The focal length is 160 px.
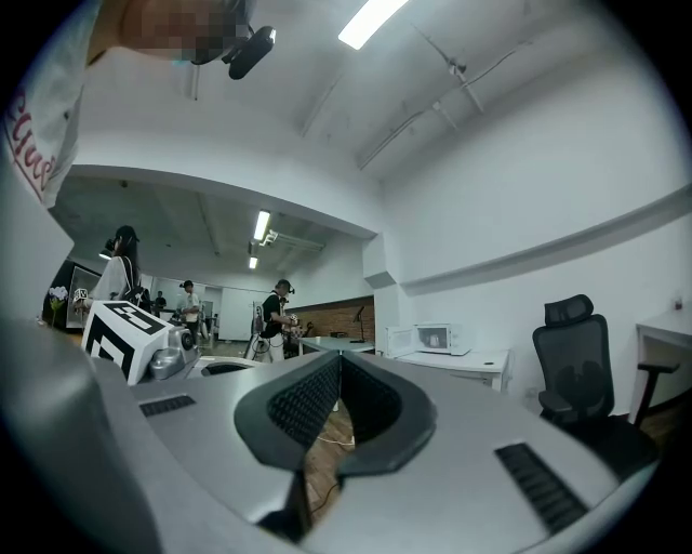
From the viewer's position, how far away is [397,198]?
6.771 ft

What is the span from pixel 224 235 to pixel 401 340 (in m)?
5.211

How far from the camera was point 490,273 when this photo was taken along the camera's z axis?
1172 mm

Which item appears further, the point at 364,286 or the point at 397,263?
the point at 364,286

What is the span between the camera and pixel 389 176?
2233mm

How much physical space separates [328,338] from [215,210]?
375.0cm

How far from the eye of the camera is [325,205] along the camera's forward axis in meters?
1.654

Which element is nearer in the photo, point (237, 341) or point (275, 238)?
point (275, 238)

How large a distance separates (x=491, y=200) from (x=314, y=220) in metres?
1.745

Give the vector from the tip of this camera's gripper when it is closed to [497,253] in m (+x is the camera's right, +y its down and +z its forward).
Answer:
(1.222, -0.193, 0.917)

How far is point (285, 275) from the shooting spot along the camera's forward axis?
6.199 meters

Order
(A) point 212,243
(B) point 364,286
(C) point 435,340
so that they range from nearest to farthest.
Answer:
1. (C) point 435,340
2. (B) point 364,286
3. (A) point 212,243

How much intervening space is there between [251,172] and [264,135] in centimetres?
60.2

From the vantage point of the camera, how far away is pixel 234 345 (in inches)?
170.52

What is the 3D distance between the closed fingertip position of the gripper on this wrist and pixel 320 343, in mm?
2214

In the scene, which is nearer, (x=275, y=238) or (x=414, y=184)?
(x=414, y=184)

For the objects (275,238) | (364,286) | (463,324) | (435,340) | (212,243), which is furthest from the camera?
(212,243)

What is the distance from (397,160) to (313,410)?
263.6 cm

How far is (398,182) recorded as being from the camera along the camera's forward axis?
2080 millimetres

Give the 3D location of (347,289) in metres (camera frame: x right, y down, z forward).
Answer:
(0.031, 0.312, 2.792)

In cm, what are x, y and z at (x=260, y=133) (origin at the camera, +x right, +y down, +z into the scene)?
(-94.1, -151.1, 135.2)

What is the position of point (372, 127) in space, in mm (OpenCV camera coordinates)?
(343, -1856, 1687)

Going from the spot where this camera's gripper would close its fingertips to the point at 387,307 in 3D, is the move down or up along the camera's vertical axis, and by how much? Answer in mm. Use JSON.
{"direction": "down", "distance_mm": 384}

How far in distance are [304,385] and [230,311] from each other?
257.57 inches

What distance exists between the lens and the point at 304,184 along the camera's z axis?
5.107 ft

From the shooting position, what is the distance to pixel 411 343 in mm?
1323

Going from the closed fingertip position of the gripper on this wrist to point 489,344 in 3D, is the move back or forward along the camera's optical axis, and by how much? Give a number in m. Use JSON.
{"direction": "forward", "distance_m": 0.960}
